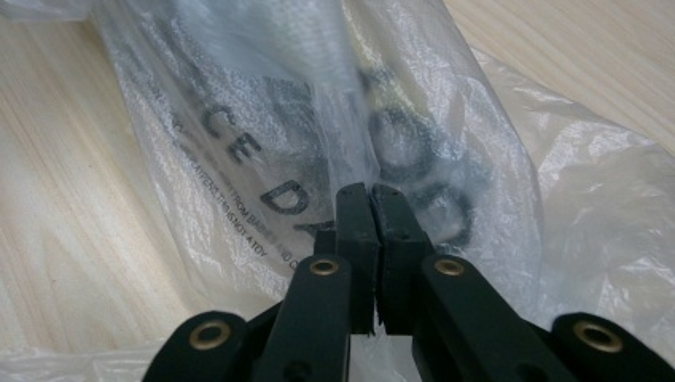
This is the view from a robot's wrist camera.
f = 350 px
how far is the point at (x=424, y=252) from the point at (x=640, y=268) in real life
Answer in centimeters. Roughly 16.6cm in a straight line.
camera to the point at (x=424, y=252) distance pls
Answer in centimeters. Roughly 7.8cm.
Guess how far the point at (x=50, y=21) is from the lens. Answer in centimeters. About 20.4cm.
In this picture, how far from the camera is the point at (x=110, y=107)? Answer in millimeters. The point at (x=110, y=107) sits about 186mm away.
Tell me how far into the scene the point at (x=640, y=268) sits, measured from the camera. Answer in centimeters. It's roughly 17.4cm from the lens.
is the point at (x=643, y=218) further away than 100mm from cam yep
